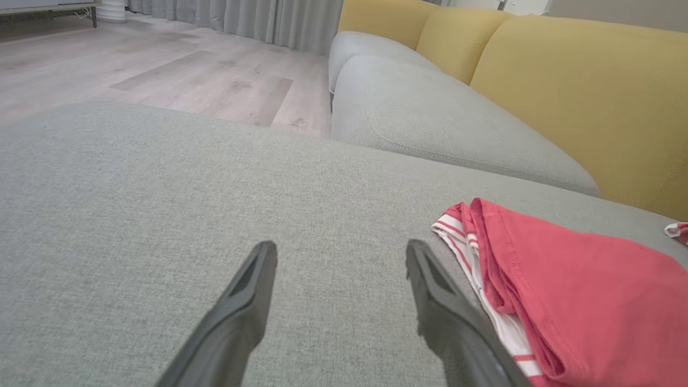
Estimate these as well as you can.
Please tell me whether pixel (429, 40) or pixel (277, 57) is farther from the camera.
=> pixel (277, 57)
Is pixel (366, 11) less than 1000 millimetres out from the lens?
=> No.
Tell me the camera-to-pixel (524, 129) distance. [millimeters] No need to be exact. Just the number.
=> 890
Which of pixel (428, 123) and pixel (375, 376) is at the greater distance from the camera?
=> pixel (428, 123)
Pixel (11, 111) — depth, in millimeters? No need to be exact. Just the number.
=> 1081
